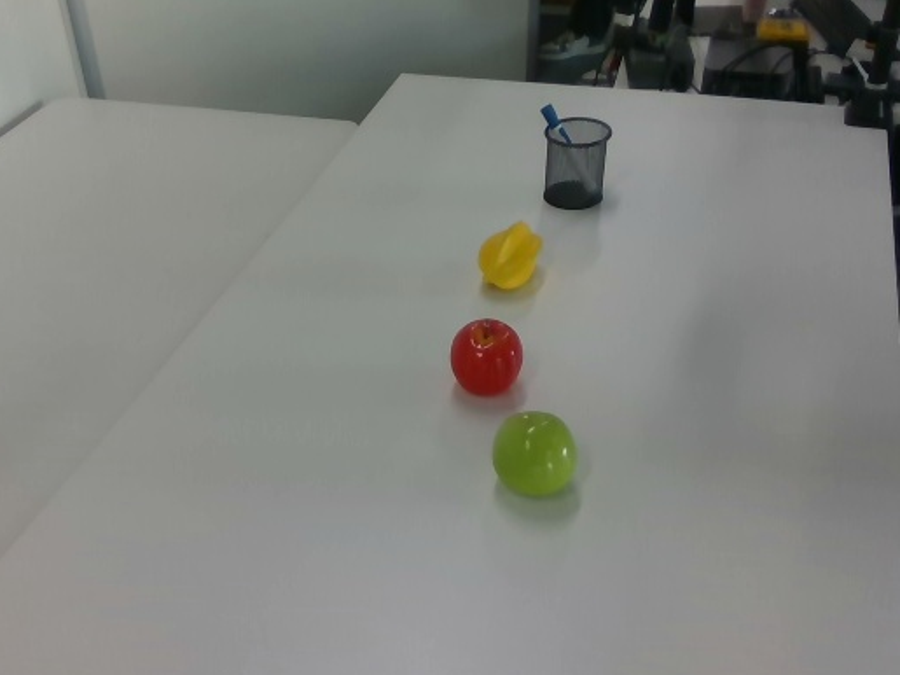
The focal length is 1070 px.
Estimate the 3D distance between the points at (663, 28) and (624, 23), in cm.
10.1
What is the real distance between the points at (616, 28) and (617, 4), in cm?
3.4
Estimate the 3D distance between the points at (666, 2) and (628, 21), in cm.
10.0
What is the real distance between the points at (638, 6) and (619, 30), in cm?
3.0
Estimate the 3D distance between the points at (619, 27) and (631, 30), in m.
0.01
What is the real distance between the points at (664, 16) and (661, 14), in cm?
0.4
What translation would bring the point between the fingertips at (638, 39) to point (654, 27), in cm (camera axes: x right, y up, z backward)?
2.5, 2.2, -2.9
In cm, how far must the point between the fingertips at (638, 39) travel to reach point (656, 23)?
4.5
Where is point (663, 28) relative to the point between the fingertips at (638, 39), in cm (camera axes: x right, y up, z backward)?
3.3, 1.9, -2.4
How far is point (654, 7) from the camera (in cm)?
115.0
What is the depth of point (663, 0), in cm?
114.2
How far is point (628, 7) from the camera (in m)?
1.05
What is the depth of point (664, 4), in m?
1.14
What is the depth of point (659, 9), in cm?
114.8
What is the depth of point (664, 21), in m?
1.15
